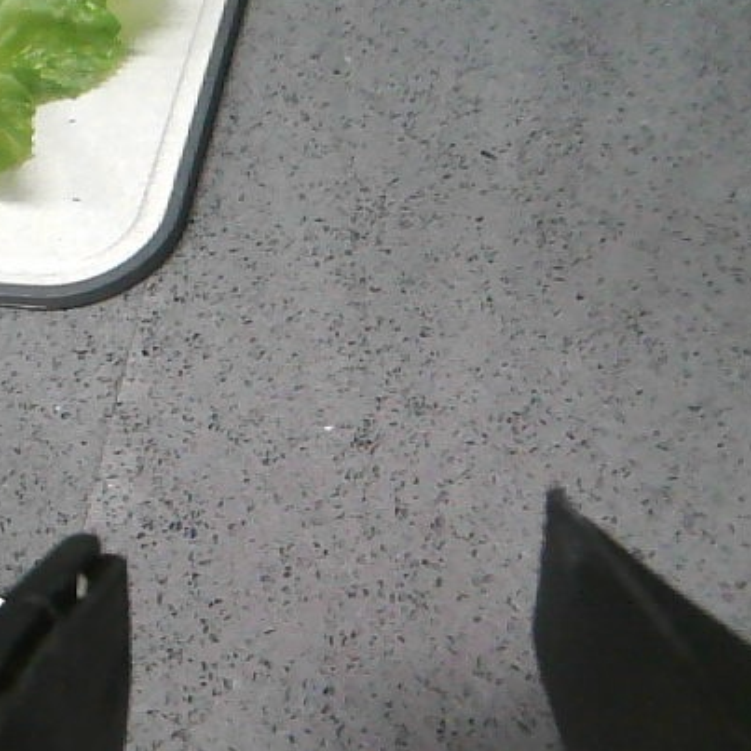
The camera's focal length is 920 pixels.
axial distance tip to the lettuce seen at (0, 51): 0.307 meters
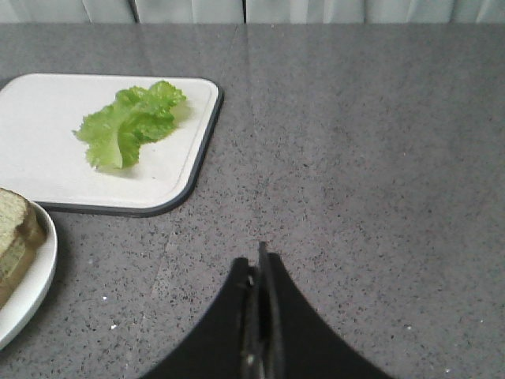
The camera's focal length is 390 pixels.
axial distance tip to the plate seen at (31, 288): 0.170 meters
